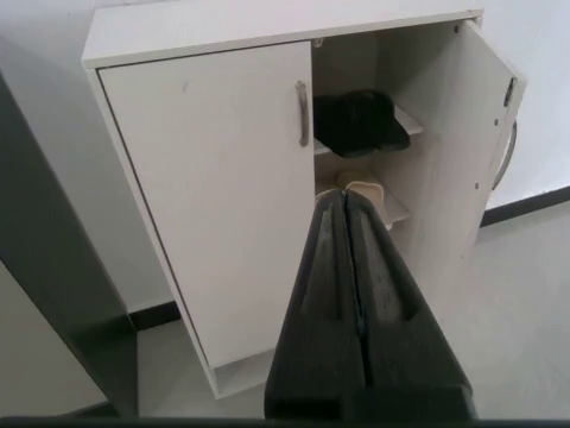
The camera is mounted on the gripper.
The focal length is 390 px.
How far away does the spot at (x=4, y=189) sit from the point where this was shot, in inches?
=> Close to 24.5 inches.
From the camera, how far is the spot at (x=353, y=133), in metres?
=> It's about 0.739 metres away.
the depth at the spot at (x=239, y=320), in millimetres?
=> Around 810 millimetres.
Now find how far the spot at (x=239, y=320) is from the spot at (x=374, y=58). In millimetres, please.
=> Approximately 644 millimetres.
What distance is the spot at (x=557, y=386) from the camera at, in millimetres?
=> Maybe 949 millimetres.
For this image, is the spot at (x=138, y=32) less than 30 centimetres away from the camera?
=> no
